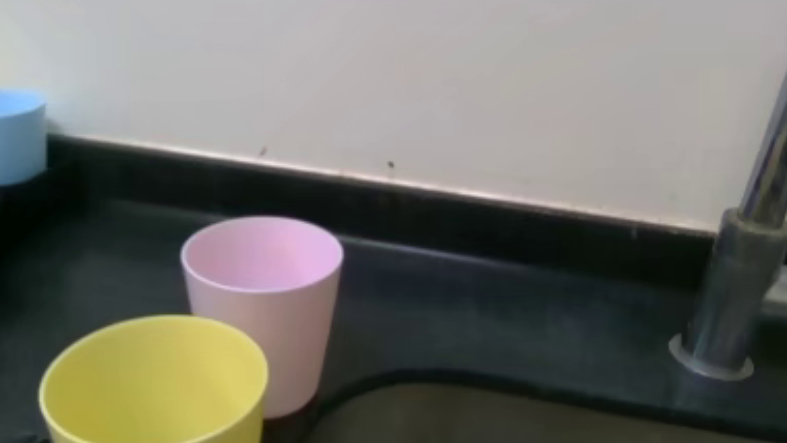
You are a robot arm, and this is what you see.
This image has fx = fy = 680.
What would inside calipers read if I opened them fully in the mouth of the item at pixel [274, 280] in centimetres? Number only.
6.4
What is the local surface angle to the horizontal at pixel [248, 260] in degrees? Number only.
73
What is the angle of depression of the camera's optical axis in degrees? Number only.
25
